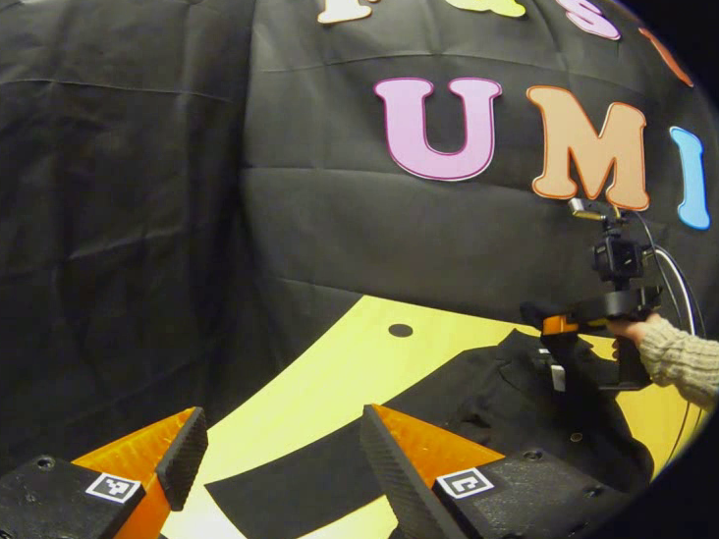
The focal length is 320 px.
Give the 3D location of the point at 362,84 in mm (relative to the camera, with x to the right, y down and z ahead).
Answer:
(44, -578, 731)

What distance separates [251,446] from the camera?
1.003 feet

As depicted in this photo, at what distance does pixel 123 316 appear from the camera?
487 mm

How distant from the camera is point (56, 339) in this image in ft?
1.10

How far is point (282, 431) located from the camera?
339 millimetres

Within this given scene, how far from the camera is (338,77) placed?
746mm

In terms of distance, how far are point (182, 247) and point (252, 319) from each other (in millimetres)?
425

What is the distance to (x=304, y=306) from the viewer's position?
98.6 centimetres

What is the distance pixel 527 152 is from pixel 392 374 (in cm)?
63.5

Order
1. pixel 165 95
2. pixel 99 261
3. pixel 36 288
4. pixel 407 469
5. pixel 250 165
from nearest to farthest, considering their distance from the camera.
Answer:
pixel 407 469 < pixel 36 288 < pixel 99 261 < pixel 165 95 < pixel 250 165

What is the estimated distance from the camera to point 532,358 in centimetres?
52.5

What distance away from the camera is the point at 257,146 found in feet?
2.91

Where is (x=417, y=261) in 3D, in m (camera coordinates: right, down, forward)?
(0.156, -0.023, 0.814)

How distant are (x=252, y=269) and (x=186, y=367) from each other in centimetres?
44.2

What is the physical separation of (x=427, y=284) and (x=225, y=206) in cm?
62.3

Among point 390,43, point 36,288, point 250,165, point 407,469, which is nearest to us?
point 407,469

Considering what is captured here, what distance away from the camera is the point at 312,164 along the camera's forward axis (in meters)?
0.84

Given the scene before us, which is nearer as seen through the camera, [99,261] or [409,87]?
[99,261]

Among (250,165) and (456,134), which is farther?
(250,165)

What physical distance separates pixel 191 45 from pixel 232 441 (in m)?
1.04

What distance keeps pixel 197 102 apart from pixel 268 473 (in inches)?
36.17

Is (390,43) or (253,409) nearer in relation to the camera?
(253,409)

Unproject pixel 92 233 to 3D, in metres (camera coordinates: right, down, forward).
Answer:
(-0.481, -0.078, 0.413)
